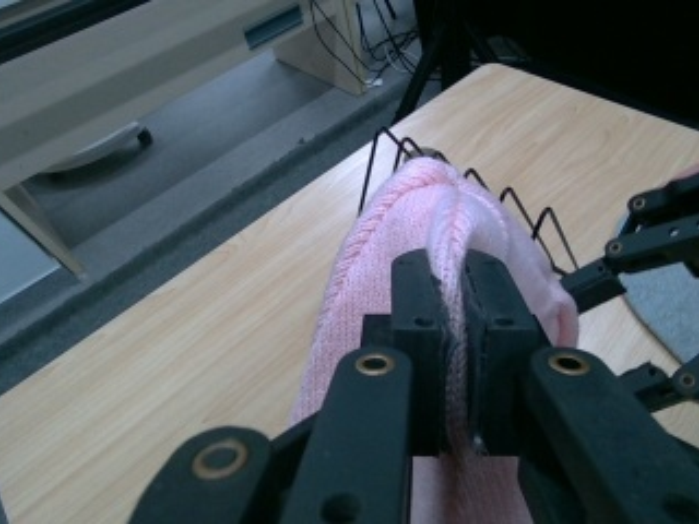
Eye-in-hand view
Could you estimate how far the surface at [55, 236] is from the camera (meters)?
The camera is 1.561m from the surface at [55, 236].
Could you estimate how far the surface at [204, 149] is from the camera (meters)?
The camera is 1.795m from the surface at [204, 149].
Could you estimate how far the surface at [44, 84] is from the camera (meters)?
The camera is 1.217m from the surface at [44, 84].
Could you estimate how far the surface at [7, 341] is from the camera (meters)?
The camera is 1.359m from the surface at [7, 341].
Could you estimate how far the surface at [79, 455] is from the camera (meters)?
The camera is 0.445m from the surface at [79, 455].
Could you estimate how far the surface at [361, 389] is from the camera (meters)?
The camera is 0.065m from the surface at [361, 389].
